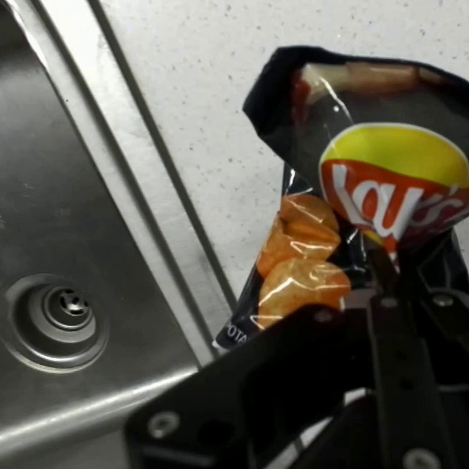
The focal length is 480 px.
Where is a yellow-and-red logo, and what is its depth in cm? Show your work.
Pixel: (398, 180)
Edge pixels: (358, 225), (434, 132)
Size in pixels = √((434 − 358)² + (225 − 132)²) = 120 px
Actual size ≈ 3.7 cm
Distance from the camera = focal length × actual size / size in pixels = 480 × 3.7 / 120 = 14.8 cm
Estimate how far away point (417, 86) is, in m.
0.146
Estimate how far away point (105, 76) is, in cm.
30.5
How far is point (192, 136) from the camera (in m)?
0.322
